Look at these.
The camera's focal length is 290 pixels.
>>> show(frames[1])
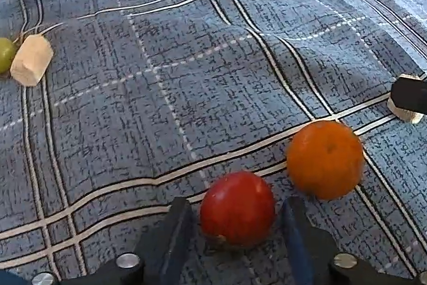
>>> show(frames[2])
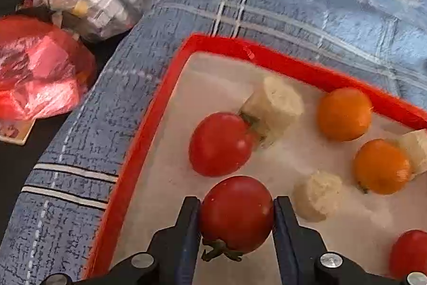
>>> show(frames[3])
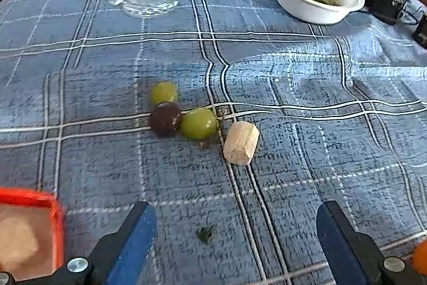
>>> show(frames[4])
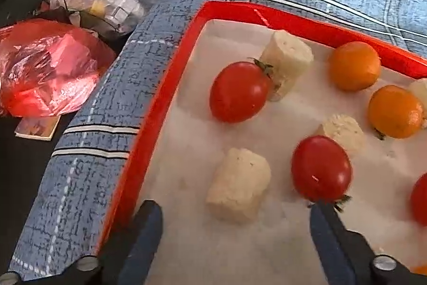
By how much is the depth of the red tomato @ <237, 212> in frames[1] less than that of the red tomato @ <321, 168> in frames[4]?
2 cm.
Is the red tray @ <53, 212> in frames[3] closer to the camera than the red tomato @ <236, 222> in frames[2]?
No.
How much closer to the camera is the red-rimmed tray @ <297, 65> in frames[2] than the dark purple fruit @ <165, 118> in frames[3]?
5 cm.
